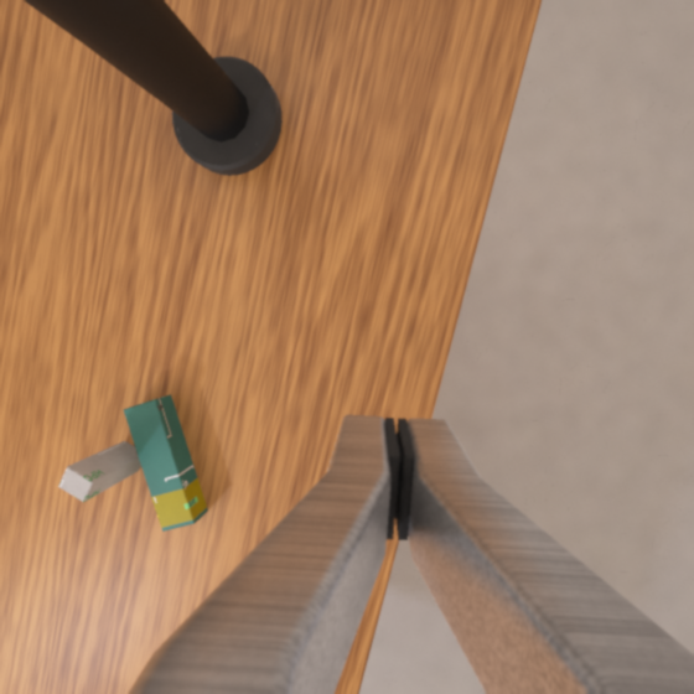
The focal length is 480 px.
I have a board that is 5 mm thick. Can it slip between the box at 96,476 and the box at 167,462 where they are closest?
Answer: Yes
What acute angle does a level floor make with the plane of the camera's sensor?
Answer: Roughly 10 deg
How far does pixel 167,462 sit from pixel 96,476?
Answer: Roughly 56 mm
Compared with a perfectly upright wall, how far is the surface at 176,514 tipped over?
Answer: Roughly 90 deg
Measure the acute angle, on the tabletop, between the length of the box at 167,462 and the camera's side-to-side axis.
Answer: Roughly 73 deg
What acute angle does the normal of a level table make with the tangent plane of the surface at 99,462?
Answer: Roughly 0 deg
